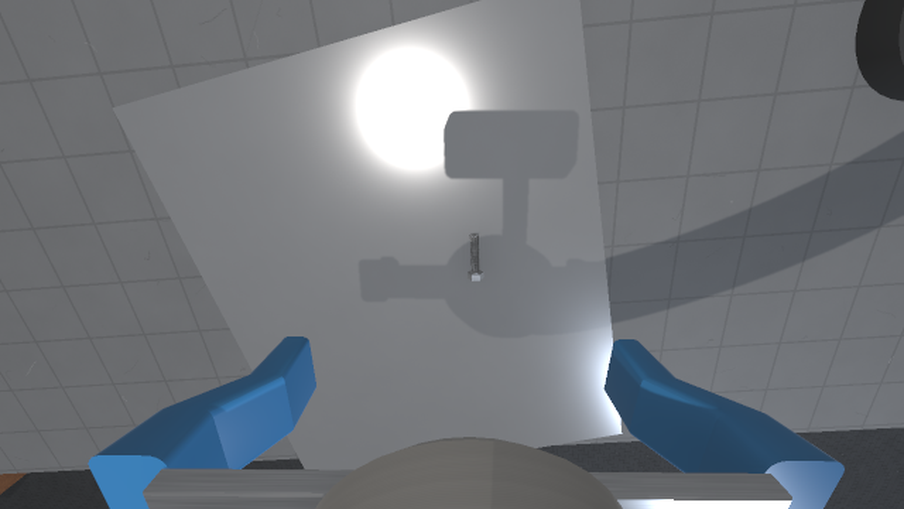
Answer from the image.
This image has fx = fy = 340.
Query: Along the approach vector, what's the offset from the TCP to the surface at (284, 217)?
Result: 11.1 centimeters.
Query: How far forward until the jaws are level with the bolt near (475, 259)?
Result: 10.3 centimeters.
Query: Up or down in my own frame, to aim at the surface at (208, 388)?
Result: Down.
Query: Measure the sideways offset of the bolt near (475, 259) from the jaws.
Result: 1.2 centimeters to the right.
